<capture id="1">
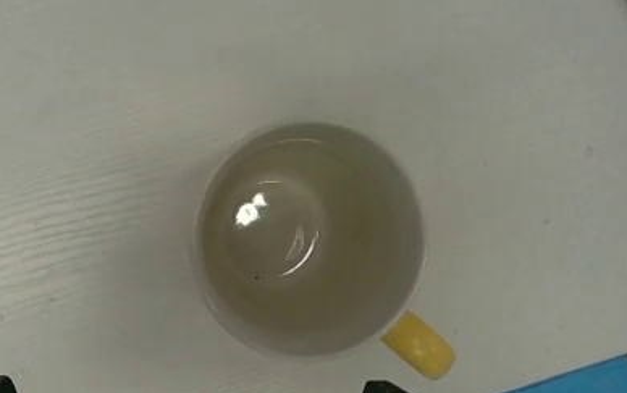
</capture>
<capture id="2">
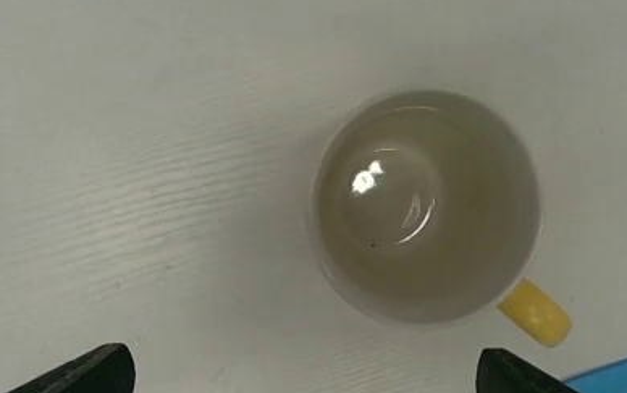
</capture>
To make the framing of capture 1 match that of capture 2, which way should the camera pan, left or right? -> Left.
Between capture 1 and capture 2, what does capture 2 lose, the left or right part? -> Right.
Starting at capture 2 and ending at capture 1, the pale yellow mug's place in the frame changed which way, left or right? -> Left.
